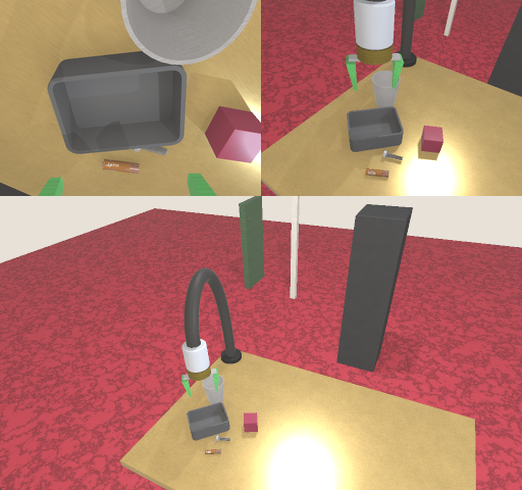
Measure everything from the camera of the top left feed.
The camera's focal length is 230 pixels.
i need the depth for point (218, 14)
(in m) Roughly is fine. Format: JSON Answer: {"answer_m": 0.16}
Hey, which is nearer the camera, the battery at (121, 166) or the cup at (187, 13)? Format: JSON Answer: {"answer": "cup"}
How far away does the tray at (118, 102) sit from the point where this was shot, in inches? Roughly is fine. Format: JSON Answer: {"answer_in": 11}
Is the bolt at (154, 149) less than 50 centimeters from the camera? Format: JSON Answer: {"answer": true}
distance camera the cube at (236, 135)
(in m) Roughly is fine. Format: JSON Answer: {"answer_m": 0.25}
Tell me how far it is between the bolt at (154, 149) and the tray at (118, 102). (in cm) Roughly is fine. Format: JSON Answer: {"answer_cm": 8}
